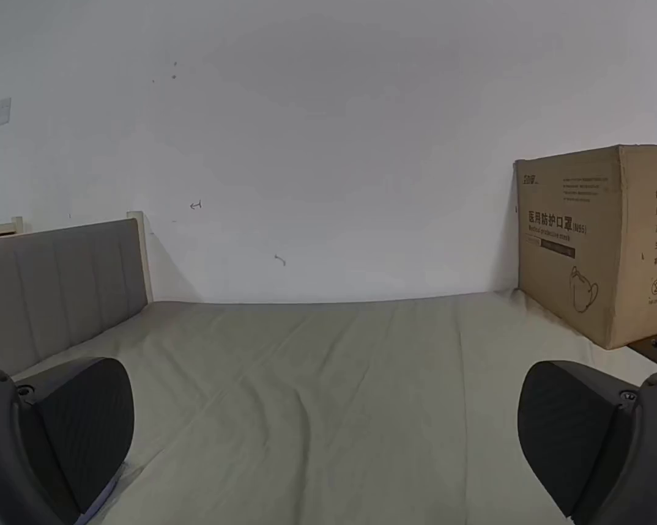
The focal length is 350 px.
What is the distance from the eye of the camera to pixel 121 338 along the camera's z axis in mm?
969

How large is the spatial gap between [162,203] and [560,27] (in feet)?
6.116

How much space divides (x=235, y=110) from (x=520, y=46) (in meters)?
1.184

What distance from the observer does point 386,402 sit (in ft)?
2.170

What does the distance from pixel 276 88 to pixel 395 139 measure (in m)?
0.493

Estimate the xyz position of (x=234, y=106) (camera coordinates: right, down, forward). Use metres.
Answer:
(-0.368, -0.592, 1.212)

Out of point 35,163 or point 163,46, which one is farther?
point 35,163

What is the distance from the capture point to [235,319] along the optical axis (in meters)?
1.164

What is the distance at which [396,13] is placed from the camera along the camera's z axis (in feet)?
3.536

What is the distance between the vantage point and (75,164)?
1.310m

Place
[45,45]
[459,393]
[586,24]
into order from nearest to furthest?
[459,393] < [586,24] < [45,45]

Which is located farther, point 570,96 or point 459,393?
point 570,96

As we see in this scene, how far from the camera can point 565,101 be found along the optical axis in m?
1.089

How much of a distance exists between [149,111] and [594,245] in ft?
5.402

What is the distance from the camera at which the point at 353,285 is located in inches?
51.92

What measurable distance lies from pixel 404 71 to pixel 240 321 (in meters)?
1.074

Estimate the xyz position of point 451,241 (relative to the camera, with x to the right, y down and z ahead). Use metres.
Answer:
(0.459, -0.068, 1.255)

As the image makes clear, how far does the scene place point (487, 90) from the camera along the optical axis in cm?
111.6

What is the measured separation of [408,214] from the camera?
124.7 centimetres

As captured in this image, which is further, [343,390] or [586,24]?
[586,24]

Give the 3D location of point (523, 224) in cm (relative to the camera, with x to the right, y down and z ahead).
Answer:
(73.3, -11.7, 117.1)

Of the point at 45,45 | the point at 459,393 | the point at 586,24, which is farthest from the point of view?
the point at 45,45

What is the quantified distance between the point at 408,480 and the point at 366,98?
46.02 inches
